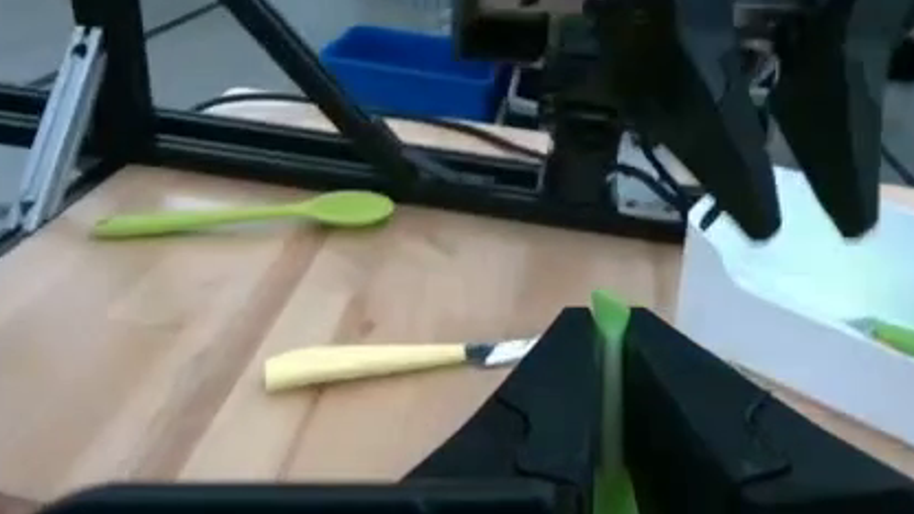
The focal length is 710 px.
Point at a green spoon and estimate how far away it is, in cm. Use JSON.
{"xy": [341, 209], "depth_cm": 52.1}
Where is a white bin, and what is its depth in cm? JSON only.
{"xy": [737, 302], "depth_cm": 41.8}
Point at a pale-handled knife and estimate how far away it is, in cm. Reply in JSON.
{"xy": [313, 365], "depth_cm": 38.0}
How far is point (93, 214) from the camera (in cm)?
49.8
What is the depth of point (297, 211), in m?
0.511
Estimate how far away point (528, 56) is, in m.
0.223
